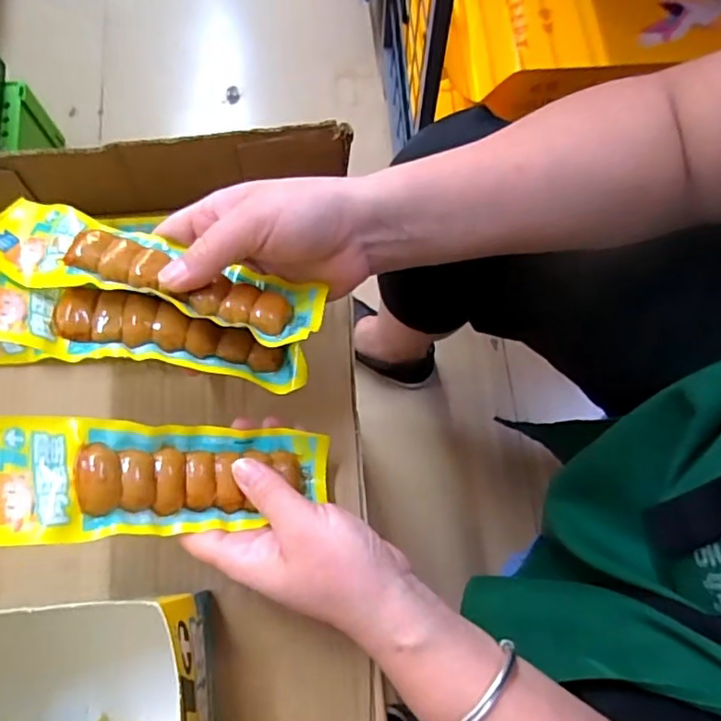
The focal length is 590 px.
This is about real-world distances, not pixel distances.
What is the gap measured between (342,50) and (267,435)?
93.7 cm

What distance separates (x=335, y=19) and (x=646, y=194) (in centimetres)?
92.2

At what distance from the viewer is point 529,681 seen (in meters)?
0.275

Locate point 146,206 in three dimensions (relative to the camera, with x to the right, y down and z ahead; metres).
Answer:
(-0.149, -0.107, 0.402)

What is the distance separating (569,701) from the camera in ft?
0.907

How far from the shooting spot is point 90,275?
277 mm

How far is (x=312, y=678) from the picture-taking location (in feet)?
1.048

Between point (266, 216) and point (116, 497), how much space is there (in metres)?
0.149

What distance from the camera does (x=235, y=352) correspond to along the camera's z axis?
0.302 meters

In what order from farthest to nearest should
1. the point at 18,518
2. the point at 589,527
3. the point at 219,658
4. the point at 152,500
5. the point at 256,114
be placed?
1. the point at 256,114
2. the point at 589,527
3. the point at 219,658
4. the point at 152,500
5. the point at 18,518

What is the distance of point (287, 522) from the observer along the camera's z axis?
0.903ft

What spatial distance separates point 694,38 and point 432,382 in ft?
1.578

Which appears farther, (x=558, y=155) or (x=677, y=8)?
(x=677, y=8)

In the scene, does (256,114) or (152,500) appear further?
(256,114)

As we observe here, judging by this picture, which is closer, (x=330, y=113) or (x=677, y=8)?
(x=677, y=8)

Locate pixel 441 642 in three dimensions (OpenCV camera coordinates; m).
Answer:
(0.037, 0.129, 0.269)

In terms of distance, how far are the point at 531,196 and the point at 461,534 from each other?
0.549 metres

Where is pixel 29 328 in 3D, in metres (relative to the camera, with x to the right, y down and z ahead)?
(-0.155, -0.015, 0.269)

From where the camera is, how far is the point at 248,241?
27.4 centimetres

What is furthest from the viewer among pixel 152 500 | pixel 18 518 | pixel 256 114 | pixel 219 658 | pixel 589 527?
pixel 256 114

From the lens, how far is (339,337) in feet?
1.233

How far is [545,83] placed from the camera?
57.3 centimetres

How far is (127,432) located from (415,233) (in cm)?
17.9
